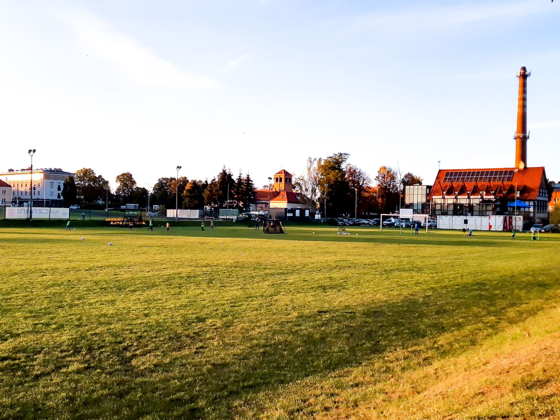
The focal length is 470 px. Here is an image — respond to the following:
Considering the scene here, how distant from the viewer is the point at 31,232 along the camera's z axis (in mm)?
42188

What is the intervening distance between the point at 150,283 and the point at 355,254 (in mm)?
13678

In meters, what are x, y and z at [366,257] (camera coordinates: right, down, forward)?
(4.36, 2.41, 23.75)

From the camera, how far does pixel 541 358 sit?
22.5 ft

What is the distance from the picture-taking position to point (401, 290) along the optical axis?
1440 cm

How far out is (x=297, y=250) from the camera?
27.2 m

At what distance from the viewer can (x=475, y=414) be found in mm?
5148

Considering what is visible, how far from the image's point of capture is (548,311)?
1214 cm

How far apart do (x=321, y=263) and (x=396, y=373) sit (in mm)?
13374

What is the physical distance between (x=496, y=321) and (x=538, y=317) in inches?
45.4

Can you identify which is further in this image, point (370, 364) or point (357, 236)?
point (357, 236)

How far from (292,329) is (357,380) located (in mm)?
2793

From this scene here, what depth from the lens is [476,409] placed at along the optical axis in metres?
5.28

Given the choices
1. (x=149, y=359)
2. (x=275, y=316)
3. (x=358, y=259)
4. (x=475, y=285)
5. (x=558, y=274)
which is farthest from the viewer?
(x=358, y=259)

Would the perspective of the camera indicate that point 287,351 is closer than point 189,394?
No

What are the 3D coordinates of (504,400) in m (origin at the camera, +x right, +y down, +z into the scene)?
(2.58, 2.19, 5.40)

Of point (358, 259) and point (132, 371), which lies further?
point (358, 259)

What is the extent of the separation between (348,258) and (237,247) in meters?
8.31

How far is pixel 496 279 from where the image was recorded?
1697 cm

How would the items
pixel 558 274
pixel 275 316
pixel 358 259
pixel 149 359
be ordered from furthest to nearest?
1. pixel 358 259
2. pixel 558 274
3. pixel 275 316
4. pixel 149 359

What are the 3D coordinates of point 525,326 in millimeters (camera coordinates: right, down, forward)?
(5552, 2640, 10625)

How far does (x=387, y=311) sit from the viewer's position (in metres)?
11.6

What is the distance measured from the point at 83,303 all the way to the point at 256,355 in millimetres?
5395
